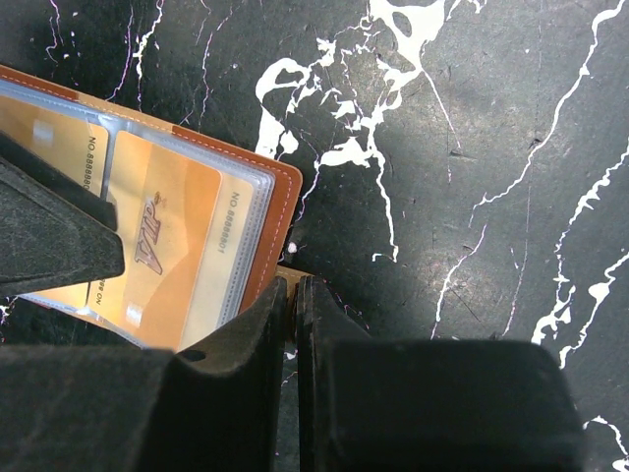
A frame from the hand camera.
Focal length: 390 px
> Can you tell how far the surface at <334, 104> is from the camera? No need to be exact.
Approximately 15 centimetres
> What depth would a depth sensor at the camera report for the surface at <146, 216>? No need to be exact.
Approximately 16 centimetres
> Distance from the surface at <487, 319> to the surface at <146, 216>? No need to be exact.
Approximately 15 centimetres
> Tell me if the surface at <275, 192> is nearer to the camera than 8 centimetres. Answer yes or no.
No
